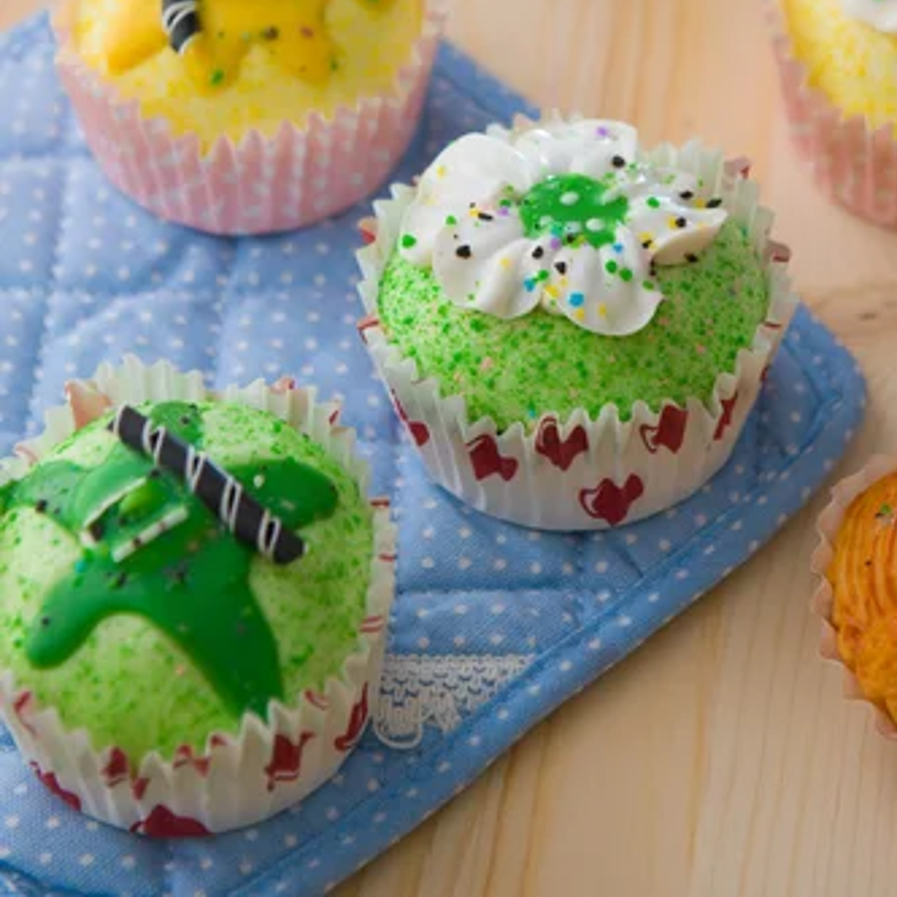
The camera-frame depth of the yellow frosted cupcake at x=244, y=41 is 67.4 centimetres.
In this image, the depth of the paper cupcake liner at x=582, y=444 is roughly 63.3 centimetres.
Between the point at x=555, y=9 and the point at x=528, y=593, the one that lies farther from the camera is the point at x=555, y=9.
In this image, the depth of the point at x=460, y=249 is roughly 63.8 centimetres.
